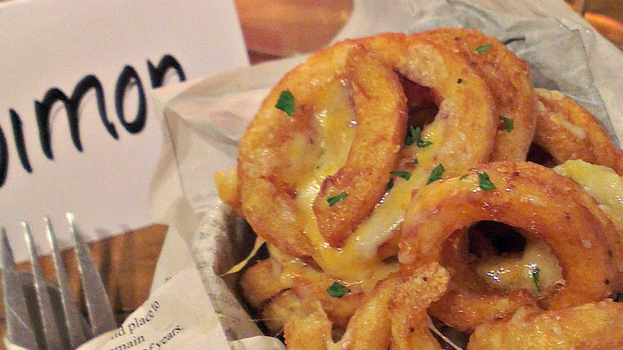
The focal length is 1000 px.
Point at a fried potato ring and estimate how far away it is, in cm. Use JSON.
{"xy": [307, 149], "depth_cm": 24.3}
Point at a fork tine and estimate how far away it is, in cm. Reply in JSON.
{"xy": [44, 302], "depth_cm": 27.3}
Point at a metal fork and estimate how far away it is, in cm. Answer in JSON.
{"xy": [53, 302], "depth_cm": 28.7}
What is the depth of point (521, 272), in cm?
22.4
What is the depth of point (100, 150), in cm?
31.4
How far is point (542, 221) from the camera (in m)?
0.207
